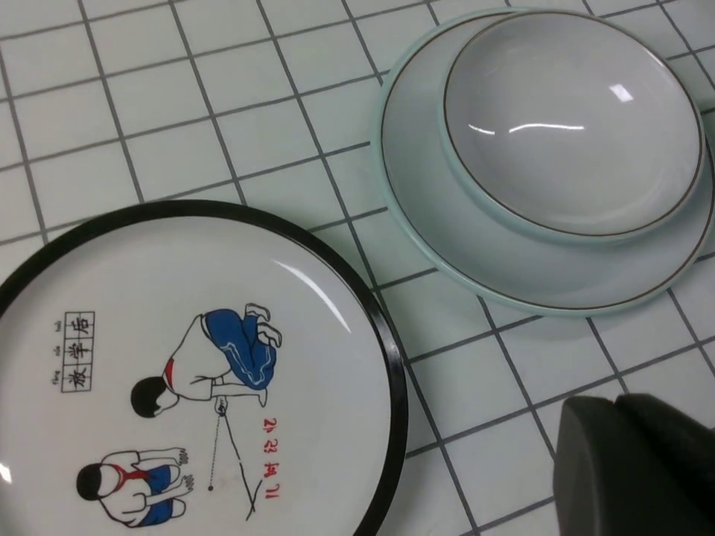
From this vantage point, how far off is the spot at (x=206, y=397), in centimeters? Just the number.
29.7
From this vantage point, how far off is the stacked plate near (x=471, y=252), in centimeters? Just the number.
33.2
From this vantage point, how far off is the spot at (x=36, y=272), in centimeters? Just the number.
29.4
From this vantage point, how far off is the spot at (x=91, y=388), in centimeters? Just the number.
29.2
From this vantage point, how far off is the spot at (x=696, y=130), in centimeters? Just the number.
33.0
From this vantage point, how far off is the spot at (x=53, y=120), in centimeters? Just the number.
34.6
